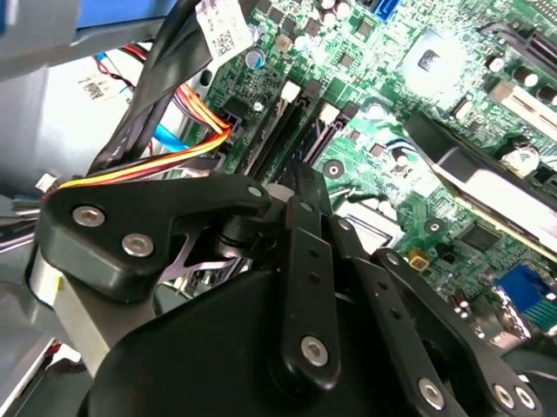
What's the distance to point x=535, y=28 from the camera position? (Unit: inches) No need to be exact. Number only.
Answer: 6
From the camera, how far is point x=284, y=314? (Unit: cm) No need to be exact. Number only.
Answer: 7
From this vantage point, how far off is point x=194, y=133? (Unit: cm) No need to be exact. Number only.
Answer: 19
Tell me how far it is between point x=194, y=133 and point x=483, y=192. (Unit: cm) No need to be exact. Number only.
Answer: 14
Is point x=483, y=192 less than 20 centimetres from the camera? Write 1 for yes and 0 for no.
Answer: 1
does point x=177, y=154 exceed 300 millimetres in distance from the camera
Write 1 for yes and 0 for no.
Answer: 0
